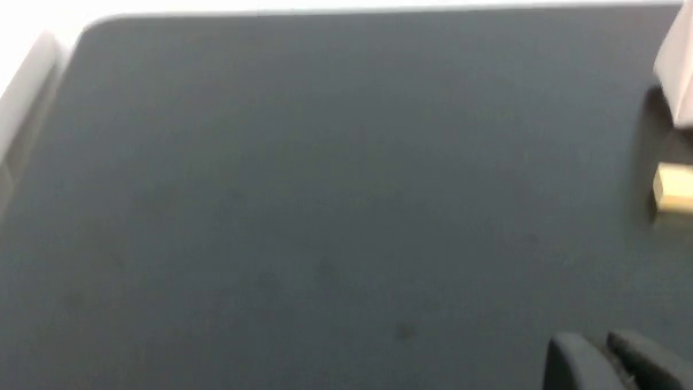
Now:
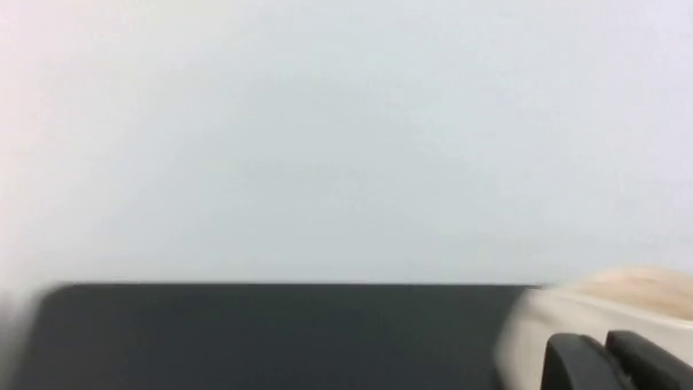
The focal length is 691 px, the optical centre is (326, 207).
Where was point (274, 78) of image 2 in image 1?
out of view
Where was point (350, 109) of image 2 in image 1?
out of view
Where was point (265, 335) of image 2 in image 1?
[347, 58]
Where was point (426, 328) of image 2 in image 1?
[546, 47]
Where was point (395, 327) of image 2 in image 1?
[507, 47]
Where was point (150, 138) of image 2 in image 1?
out of view
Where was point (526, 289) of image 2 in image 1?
[672, 7]
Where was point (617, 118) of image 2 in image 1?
out of view
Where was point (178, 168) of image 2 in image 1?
out of view
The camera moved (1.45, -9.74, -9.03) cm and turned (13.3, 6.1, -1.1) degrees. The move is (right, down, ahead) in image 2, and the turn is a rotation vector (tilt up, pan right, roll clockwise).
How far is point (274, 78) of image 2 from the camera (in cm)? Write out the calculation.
In image 1: out of view, so can't triangulate
Depth by eye ≈ 51.3 cm
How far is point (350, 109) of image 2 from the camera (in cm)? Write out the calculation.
In image 1: out of view, so can't triangulate
Depth by eye ≈ 53.4 cm
